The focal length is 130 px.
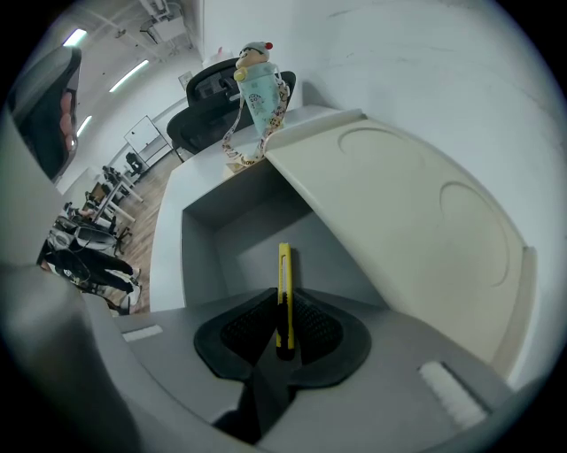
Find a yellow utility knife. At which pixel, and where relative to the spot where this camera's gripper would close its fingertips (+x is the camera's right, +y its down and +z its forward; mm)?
[283, 275], offset (6, -7, 6)

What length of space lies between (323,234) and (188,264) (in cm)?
12.7

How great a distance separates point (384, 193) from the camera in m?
0.068

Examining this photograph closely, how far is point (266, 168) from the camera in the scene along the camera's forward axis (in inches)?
5.15

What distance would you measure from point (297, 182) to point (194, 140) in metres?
0.484

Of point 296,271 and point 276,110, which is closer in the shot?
point 296,271

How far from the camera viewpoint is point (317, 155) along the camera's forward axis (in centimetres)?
9.7

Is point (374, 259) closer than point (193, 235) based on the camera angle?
Yes

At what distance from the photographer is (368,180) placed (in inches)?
2.97

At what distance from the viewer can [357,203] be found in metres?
0.069

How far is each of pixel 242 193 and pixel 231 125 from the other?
15.82 inches

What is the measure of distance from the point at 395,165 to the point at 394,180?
0.019m

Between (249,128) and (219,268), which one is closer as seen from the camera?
(219,268)

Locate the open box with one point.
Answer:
(202,252)

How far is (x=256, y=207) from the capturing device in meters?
0.164

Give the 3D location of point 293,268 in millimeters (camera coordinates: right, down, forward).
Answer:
(8, 42, 122)

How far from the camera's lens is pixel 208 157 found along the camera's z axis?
32.8 centimetres

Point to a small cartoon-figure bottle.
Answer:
(260,83)

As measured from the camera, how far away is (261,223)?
15.4 centimetres

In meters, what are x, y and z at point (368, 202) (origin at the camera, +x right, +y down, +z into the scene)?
(0.048, -0.012, 0.068)
